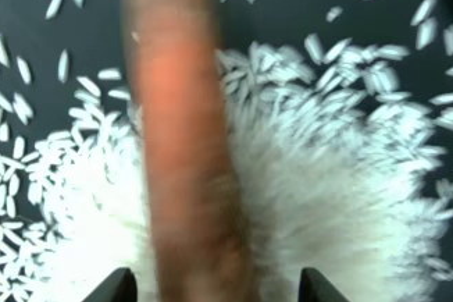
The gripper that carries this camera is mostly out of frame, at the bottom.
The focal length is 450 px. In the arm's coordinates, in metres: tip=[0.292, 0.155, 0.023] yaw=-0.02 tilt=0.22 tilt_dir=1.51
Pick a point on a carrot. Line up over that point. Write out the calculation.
Carrot: pixel (185, 145)
Where the gripper would land: (215, 271)
Gap right in the image ≈ -0.008 m
Gap up in the image ≈ 0.028 m
Image right, in the arm's axes = (cos(yaw), sin(yaw)) = (cos(-0.02), sin(-0.02)) = (1.000, -0.020)
Image up, in the arm's axes = (-sin(yaw), cos(yaw)) = (0.020, 1.000)
Move = gap right × image right + gap up × image up = -0.008 × (1.000, -0.020) + 0.028 × (0.020, 1.000) = (-0.007, 0.028) m
New position = tip + move = (0.292, 0.155) + (-0.007, 0.028) = (0.285, 0.183) m
Distance to move = √((-0.007)² + 0.028²) = 0.029 m
Lined up to begin with (within 0.02 m)? 0.029 ≥ 0.02, so no
